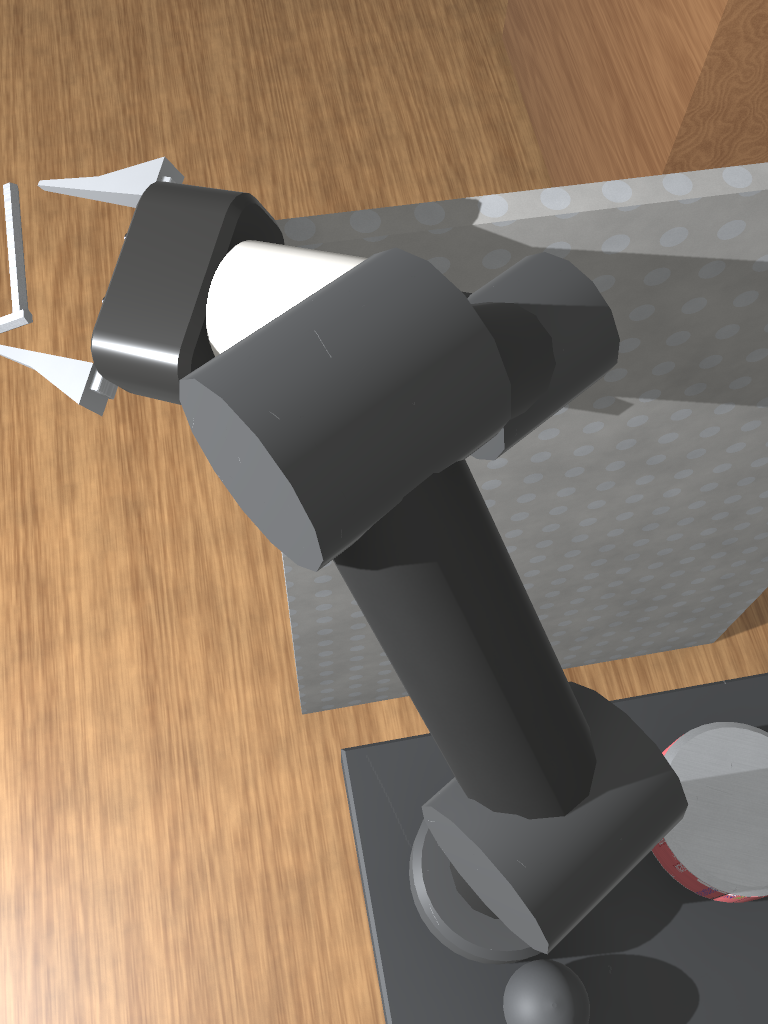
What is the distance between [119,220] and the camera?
1.746 metres

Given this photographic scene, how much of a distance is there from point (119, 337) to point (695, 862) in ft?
1.225

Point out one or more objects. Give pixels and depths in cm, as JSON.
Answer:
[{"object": "ball", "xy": [545, 995], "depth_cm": 46.2}]

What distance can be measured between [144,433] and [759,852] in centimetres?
122.9

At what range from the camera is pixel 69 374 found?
52.2cm

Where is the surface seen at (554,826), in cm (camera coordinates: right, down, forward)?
(5.6, 10.4, 34.0)

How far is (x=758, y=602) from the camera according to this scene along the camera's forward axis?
1476 millimetres

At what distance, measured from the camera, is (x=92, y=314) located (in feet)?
5.437

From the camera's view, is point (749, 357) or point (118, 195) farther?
point (749, 357)

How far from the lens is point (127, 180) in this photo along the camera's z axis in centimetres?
53.7

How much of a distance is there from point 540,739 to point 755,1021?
0.274 m

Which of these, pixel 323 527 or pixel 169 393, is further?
pixel 169 393

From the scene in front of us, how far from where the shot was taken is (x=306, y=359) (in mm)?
265

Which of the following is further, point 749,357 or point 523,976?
point 749,357

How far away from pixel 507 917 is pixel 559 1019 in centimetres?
12.5

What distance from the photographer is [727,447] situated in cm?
88.6

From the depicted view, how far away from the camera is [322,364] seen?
0.867 feet

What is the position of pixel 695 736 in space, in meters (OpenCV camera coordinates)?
(0.158, 0.114, 0.522)
